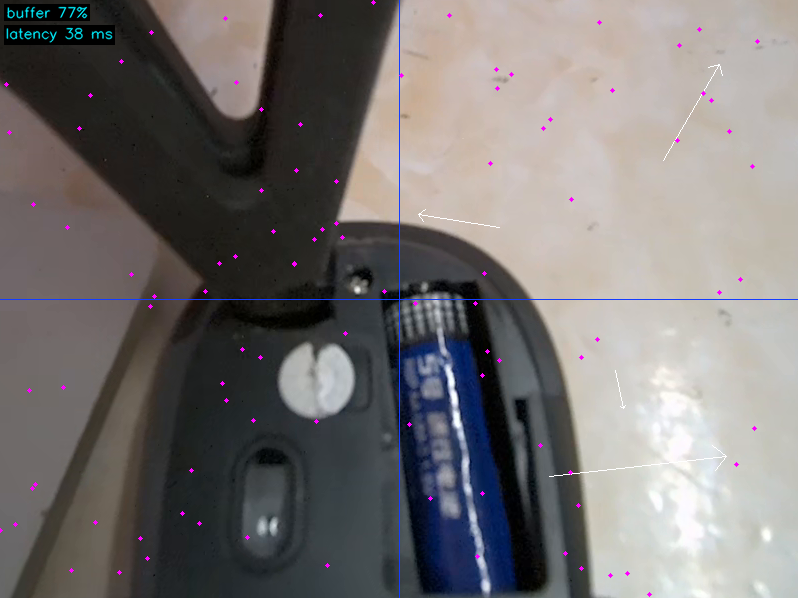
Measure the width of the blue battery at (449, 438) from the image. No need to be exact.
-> 1 cm.
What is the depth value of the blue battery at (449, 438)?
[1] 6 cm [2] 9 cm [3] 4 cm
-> 2
